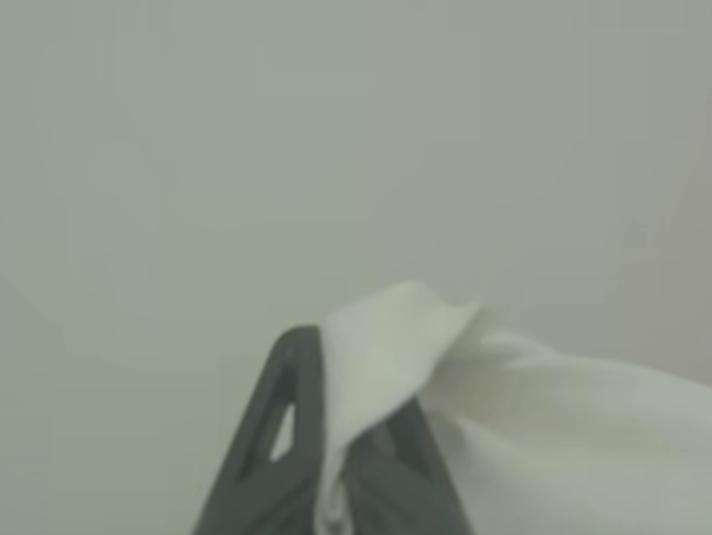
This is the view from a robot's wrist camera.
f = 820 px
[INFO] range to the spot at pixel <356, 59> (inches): 14.4
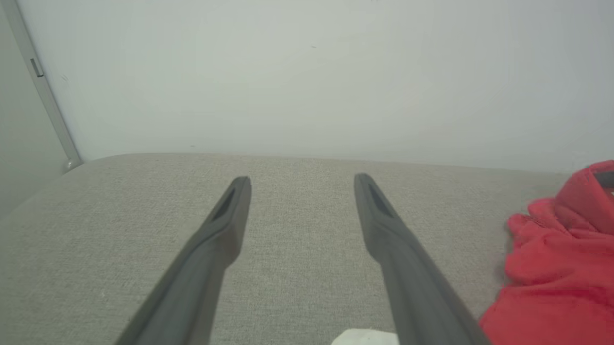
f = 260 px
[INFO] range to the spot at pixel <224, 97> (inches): 21.7
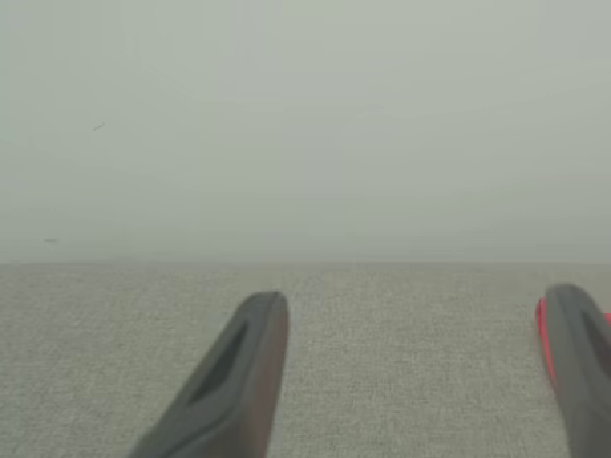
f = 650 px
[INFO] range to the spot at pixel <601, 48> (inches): 20.8
